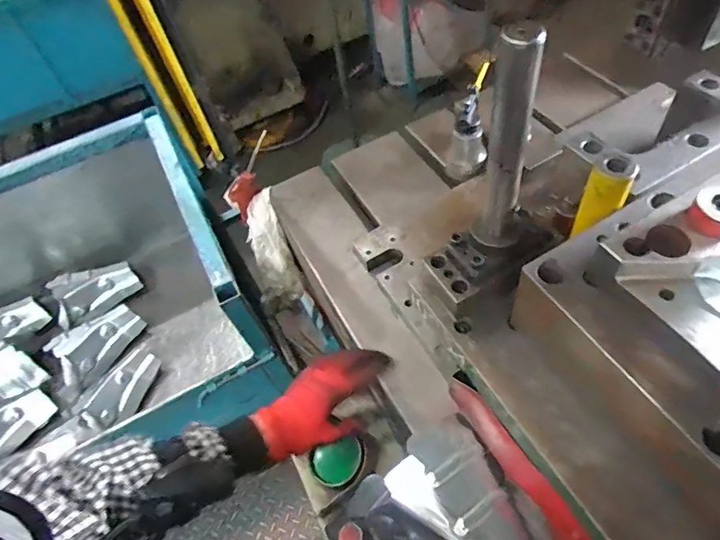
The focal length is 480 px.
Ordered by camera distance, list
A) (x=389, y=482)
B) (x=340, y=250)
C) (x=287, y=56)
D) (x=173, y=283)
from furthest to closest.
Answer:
(x=287, y=56), (x=173, y=283), (x=340, y=250), (x=389, y=482)

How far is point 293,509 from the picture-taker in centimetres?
126.3

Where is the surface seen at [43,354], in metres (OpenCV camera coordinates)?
(-0.753, 0.202, 1.186)

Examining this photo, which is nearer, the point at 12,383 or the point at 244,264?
the point at 12,383

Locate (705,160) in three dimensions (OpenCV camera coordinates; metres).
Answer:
(0.371, -0.118, 0.488)

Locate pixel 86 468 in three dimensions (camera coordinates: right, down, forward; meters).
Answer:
(-0.219, 0.160, 0.398)

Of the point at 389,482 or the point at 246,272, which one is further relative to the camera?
the point at 246,272

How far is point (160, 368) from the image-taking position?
1183 millimetres

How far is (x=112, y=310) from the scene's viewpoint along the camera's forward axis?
1238 millimetres

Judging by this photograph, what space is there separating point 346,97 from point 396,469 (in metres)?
2.56

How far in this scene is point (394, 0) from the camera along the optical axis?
2573mm

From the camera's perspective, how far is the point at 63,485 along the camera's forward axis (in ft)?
1.24

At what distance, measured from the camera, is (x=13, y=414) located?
1.13 m

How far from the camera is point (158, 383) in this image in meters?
1.17

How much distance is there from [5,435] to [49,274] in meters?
0.44

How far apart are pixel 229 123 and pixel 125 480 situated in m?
2.38

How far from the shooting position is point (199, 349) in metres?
1.22

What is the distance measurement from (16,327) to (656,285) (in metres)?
1.43

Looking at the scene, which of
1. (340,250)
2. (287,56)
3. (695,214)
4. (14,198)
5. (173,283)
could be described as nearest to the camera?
(695,214)

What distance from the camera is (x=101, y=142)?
1171 mm

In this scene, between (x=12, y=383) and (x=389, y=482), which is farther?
(x=12, y=383)

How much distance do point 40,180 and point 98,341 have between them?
399mm

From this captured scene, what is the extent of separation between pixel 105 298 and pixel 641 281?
4.202 feet
